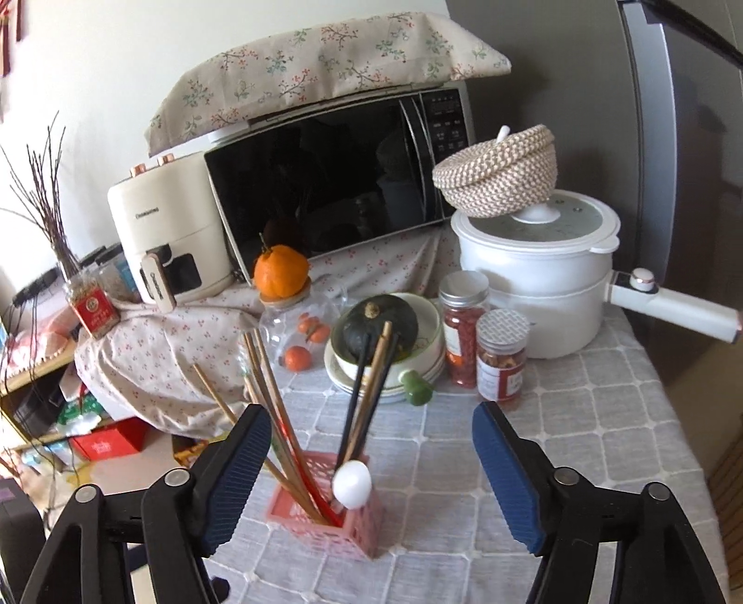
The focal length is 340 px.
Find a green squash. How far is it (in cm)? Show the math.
Position in the image: (367, 317)
Endpoints: (340, 329), (417, 326)
Size in pixels = √((417 − 340)² + (329 − 326)²) = 77 px
True size ≈ 10.2 cm
Depth = focal length × true size / size in pixels = 340 × 10.2 / 77 = 45.0 cm
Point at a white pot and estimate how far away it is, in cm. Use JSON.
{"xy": [548, 265], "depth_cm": 34.1}
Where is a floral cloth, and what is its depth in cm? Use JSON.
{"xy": [305, 66], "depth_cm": 40.6}
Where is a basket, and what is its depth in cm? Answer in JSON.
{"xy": [491, 179], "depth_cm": 36.7}
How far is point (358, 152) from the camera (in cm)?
52.3
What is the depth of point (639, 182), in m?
0.387
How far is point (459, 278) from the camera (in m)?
0.383
